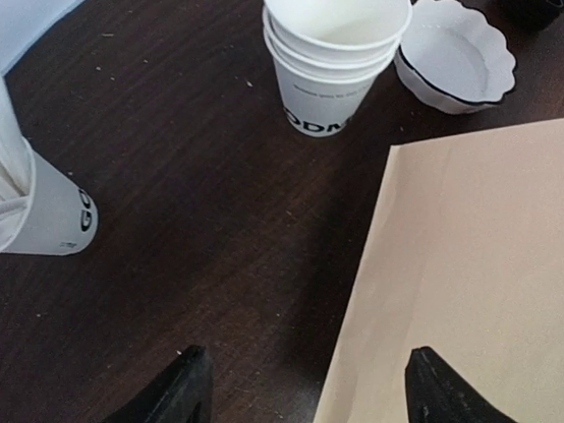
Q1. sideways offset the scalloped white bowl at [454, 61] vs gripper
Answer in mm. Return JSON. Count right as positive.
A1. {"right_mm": 156}

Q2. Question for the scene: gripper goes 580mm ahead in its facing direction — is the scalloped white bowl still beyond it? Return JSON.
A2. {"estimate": false}

